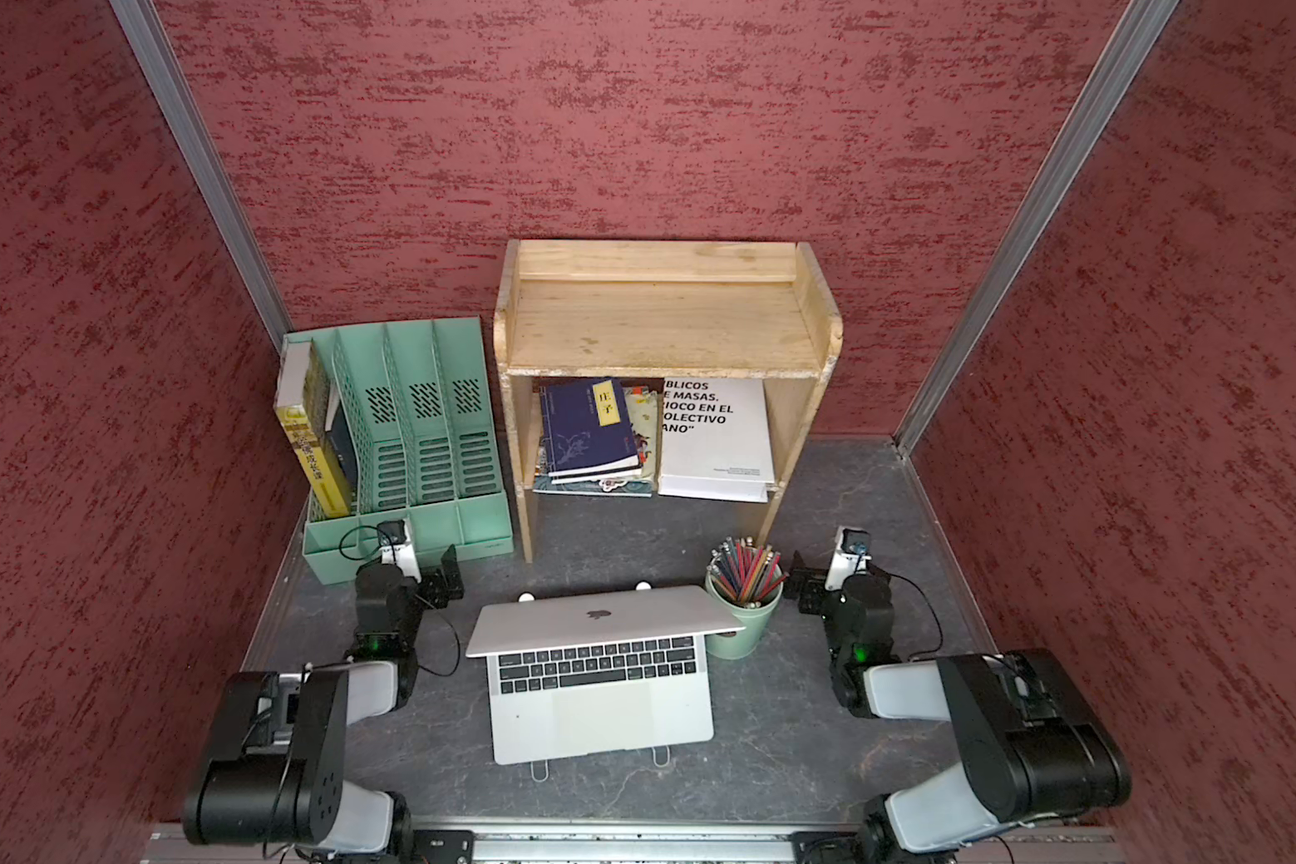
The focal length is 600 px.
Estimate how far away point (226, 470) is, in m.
0.925
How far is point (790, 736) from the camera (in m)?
0.861
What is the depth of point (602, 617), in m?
0.734
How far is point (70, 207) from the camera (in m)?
0.642
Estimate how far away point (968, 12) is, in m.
0.724
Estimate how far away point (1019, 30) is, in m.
0.739
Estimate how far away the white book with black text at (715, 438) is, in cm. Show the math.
True span ~ 16.2 cm
Endpoints: (659, 436), (771, 440)
Span in the image = sqrt((771 - 659)**2 + (440 - 436)**2) = 112 px
Distance from the camera = focal length * true span / span in the image = 600 * 16.2 / 112 = 86.8 cm
